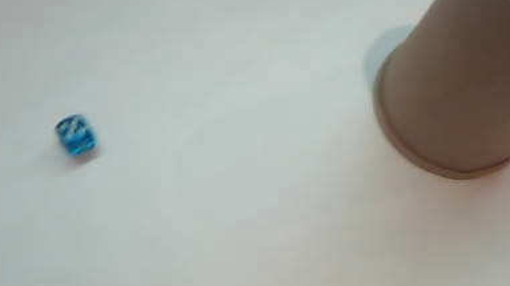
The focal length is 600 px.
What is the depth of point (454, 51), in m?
0.218
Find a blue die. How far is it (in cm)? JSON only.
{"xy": [75, 135], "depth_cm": 23.7}
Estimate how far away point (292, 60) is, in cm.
27.7
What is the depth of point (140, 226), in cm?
24.1
